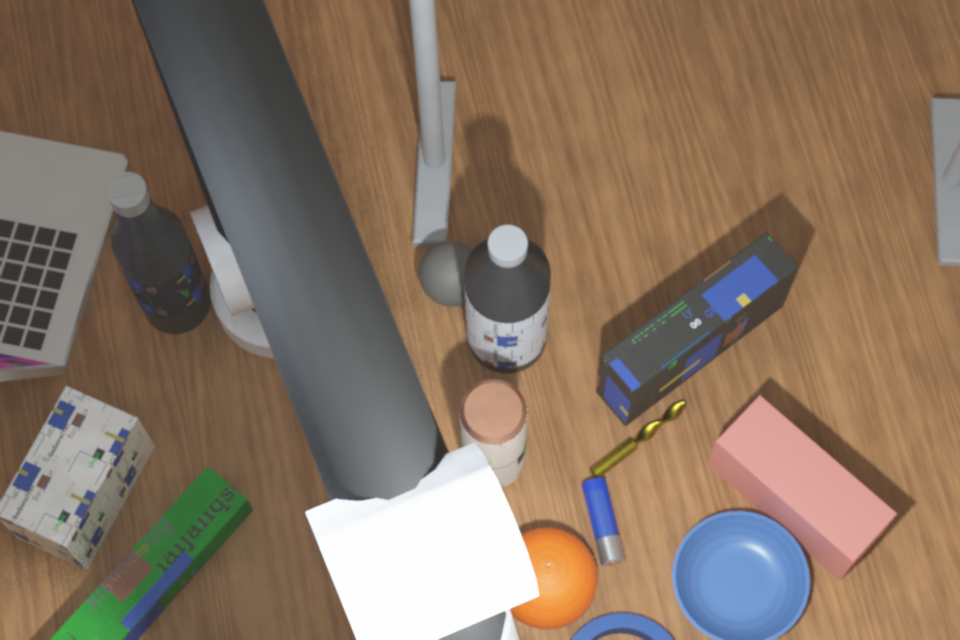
Range to the bottle @ (507,301)? Tell me briefly. Somewhere near 144 cm.
Say how far the bottle @ (507,301) is from the can @ (496,427). Answer in a sentence. My estimate is 10 cm.
What's the z-distance of the battery @ (603,522) from the camera? Tell me briefly. 151 cm from the camera.
Tell me how far into the scene the spot at pixel (737,104) sits, measured from the camera. Answer in a sentence. The depth is 167 cm.
Compute the depth difference, the box @ (695,329) minus the spot at pixel (236,54). Tell me briefly. 47 cm.
Judging from the image, how far is the box @ (695,329) from the spot at pixel (236,54)? Tell me briefly. Best guess: 58 cm.
